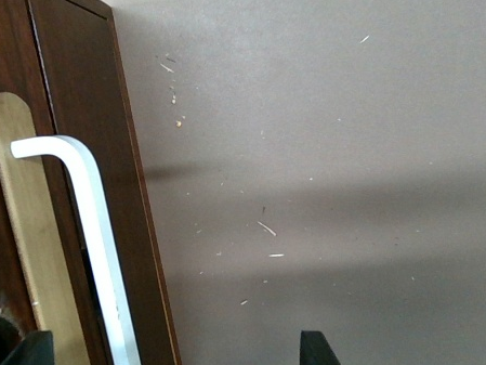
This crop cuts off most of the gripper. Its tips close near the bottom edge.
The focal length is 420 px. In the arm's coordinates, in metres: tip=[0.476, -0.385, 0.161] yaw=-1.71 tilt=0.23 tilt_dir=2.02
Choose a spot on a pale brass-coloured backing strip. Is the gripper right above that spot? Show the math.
Pale brass-coloured backing strip: at (33, 249)
Spot straight below the gripper: (232, 221)
Offset right in the picture ≈ -0.059 m
Offset up in the picture ≈ 0.037 m (as if seen from straight overhead; perspective puts the point's pixel below the landing spot)
Picture right, in the arm's axes = (cos(yaw), sin(yaw)) = (cos(-1.71), sin(-1.71)) = (-0.139, -0.990)
Picture up, in the arm's axes = (-sin(yaw), cos(yaw)) = (0.990, -0.139)
Move = offset right × picture right + offset up × picture up = -0.059 × (-0.139, -0.990) + 0.037 × (0.990, -0.139) = (0.045, 0.053) m
Target = tip + move = (0.476, -0.385) + (0.045, 0.053) = (0.521, -0.332) m
Distance to move = √(0.045² + 0.053²) = 0.070 m
Lined up (within 0.02 m)? 0.070 ≥ 0.02, so no
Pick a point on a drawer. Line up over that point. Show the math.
Drawer: at (87, 206)
Spot straight below the gripper: (232, 221)
Offset right in the picture ≈ -0.039 m
Offset up in the picture ≈ 0.053 m
Picture right, in the arm's axes = (cos(yaw), sin(yaw)) = (cos(-1.71), sin(-1.71)) = (-0.139, -0.990)
Picture up, in the arm's axes = (-sin(yaw), cos(yaw)) = (0.990, -0.139)
Move = offset right × picture right + offset up × picture up = -0.039 × (-0.139, -0.990) + 0.053 × (0.990, -0.139) = (0.058, 0.031) m
Target = tip + move = (0.476, -0.385) + (0.058, 0.031) = (0.534, -0.354) m
Distance to move = √(0.058² + 0.031²) = 0.066 m
Lined up already (within 0.02 m)? 0.066 ≥ 0.02, so no
